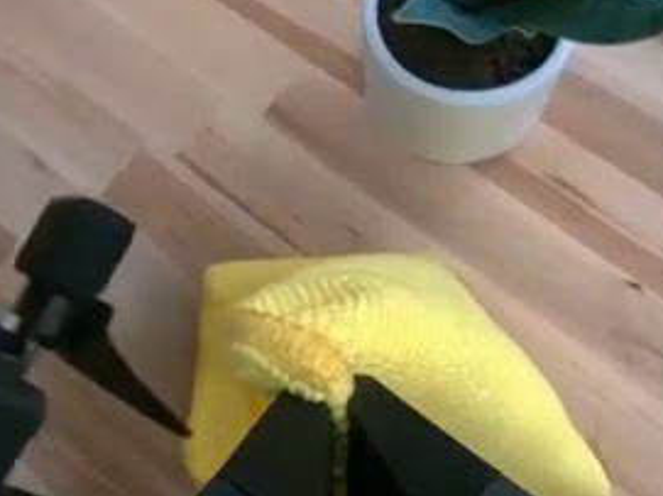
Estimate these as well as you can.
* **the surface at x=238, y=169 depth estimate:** 43.8 cm
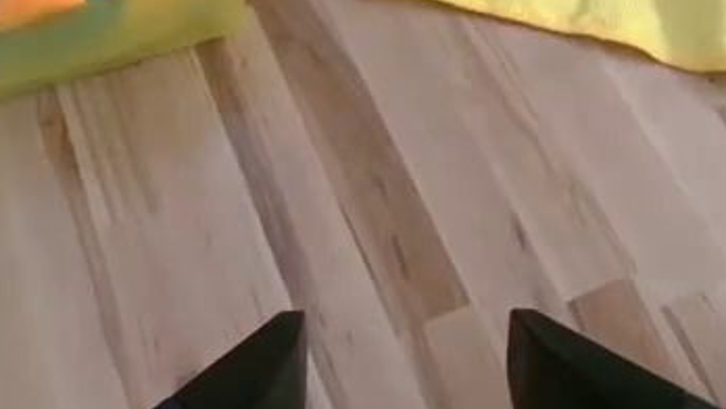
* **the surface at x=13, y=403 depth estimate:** 34.0 cm
